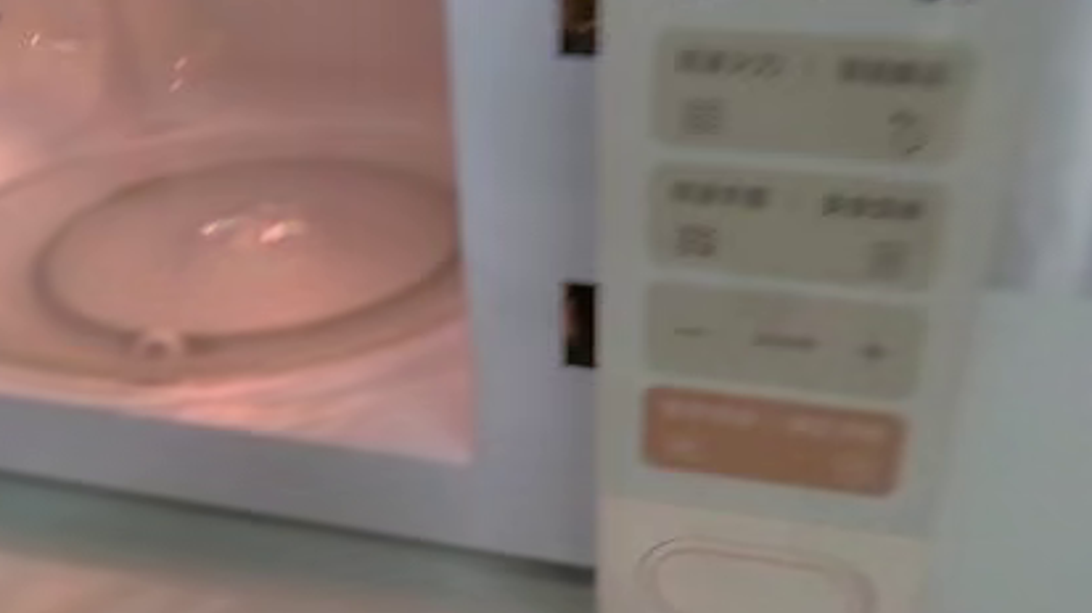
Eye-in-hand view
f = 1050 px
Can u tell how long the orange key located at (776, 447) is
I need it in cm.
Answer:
Approx. 5.8 cm.
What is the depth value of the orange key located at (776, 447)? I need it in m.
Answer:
Approx. 0.238 m.
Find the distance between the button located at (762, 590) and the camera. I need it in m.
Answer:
Approx. 0.261 m.
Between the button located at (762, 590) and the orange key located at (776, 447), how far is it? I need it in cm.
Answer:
Approx. 4.4 cm.
